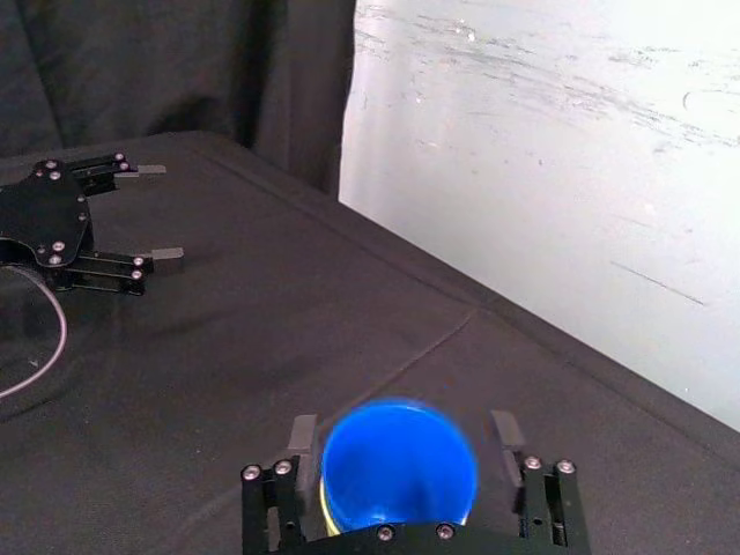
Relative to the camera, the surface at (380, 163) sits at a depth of 89.7 cm.
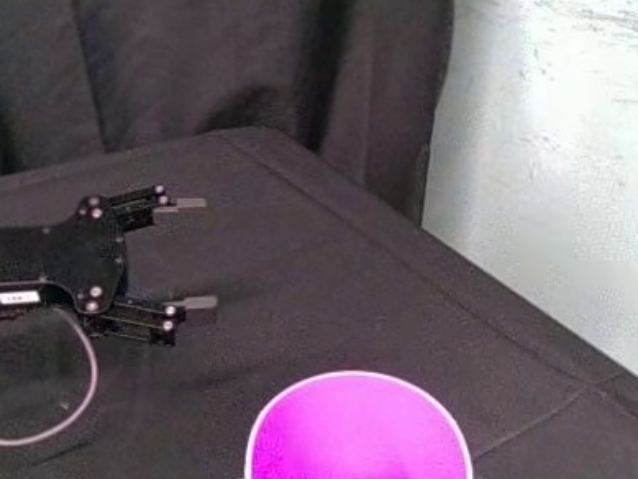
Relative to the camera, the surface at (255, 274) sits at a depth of 57.4 cm.
